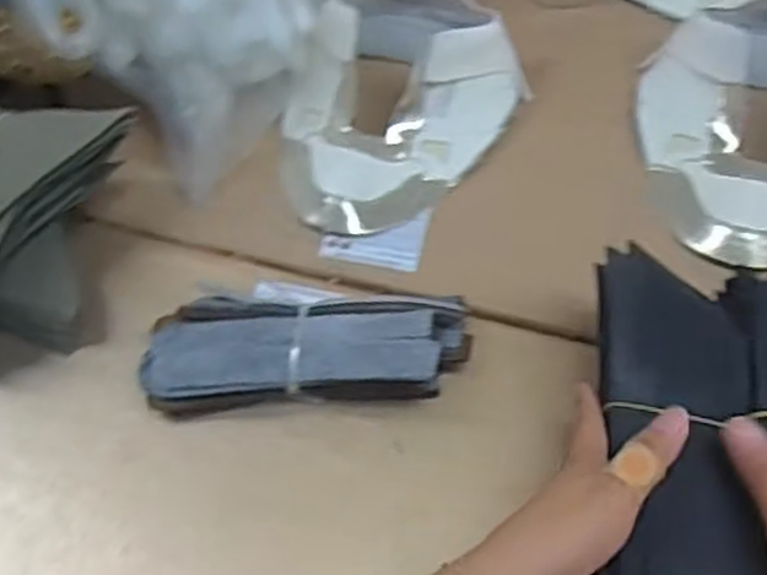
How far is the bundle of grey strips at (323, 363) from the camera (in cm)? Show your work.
Endpoints: (140, 361), (470, 338)
Real size ≈ 21.5 cm
Apparent size = √((470 - 140)² + (361 - 338)²) = 331 px
Focal length ≈ 870 px
Distance from the camera = focal length · real size / apparent size = 870 · 21.5 / 331 = 56.5 cm
